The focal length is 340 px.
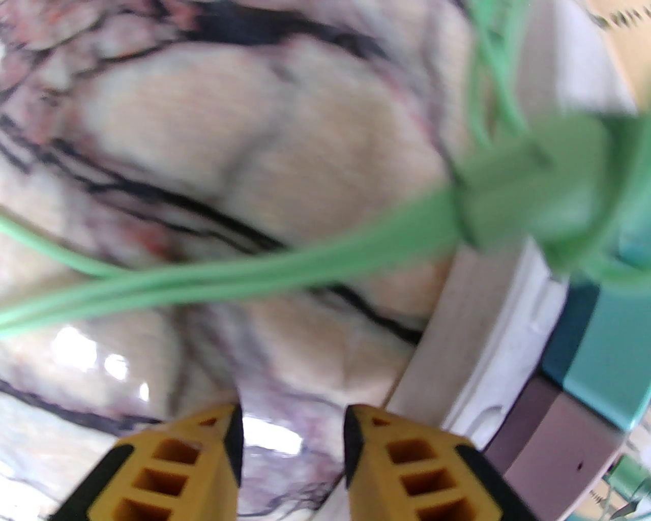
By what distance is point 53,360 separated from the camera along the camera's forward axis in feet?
0.238

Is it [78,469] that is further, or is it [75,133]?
[78,469]

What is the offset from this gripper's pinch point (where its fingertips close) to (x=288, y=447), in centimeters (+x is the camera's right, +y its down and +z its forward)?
(0.2, 2.1, 0.9)

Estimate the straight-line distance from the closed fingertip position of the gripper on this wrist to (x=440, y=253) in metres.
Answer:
0.066

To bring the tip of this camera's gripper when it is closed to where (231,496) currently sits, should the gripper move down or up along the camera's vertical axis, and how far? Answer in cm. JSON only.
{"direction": "down", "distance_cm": 1.7}

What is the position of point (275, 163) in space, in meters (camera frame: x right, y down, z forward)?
(-0.005, -0.020, 0.076)

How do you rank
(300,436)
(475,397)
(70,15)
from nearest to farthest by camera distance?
(70,15) → (475,397) → (300,436)

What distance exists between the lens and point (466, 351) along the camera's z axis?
0.252 ft

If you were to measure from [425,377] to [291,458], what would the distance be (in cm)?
5.5

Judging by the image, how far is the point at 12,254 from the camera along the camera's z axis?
0.063 meters

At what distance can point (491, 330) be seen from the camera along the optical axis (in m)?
0.071

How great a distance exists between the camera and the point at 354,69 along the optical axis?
0.244 feet

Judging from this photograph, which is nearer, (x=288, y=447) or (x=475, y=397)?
(x=475, y=397)

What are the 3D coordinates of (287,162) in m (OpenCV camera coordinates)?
(-0.002, -0.020, 0.077)

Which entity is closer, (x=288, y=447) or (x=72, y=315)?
(x=72, y=315)

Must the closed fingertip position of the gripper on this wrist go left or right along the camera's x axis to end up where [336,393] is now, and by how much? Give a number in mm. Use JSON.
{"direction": "right", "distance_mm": 18}

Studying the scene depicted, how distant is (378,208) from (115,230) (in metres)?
0.065

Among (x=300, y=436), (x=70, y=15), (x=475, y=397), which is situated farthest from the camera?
(x=300, y=436)

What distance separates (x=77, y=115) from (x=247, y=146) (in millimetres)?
42

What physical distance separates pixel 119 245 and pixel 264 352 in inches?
1.82

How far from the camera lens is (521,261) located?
67mm

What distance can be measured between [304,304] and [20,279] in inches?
3.06

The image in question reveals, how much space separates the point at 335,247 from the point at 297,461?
0.261ft

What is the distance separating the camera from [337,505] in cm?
10.9

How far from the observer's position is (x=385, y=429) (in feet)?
0.233

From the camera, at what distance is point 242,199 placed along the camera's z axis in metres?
0.076

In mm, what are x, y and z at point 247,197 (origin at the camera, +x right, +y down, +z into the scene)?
(-11, -12, 76)
